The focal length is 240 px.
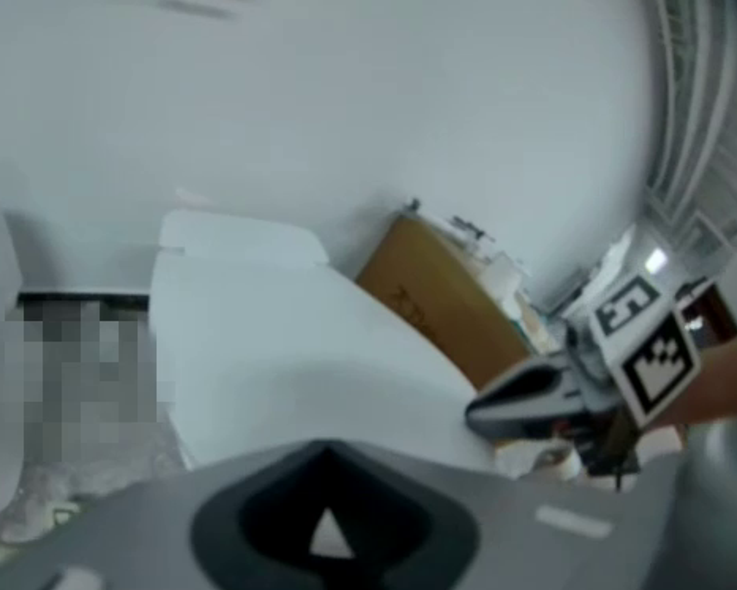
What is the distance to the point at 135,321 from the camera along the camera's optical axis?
23.85 inches

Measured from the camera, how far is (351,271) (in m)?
1.04

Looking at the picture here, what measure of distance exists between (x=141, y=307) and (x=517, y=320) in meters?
1.24

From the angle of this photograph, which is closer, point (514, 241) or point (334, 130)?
point (334, 130)

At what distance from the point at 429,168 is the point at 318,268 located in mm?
577

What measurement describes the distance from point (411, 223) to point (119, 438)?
3.800ft

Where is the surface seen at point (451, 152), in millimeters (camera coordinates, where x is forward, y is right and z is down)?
(809, 309, -513)

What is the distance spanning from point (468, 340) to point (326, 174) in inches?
25.07

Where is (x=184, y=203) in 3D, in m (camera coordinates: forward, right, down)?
(0.525, -0.494, -0.273)

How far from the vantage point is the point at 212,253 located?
0.40m

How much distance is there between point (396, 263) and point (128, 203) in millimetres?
875

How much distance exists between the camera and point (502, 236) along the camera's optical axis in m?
1.37

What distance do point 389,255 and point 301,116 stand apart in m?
0.56

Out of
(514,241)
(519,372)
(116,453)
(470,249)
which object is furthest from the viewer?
(514,241)

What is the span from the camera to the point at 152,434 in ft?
1.41

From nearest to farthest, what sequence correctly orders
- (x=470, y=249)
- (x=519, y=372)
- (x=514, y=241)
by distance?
(x=519, y=372) → (x=470, y=249) → (x=514, y=241)

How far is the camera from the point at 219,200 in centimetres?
57.5

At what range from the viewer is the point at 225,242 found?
0.44 m

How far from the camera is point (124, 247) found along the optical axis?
0.49 metres

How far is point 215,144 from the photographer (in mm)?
474

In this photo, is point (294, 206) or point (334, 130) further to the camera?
point (294, 206)

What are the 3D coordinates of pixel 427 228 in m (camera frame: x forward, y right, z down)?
(0.812, 0.203, -0.226)
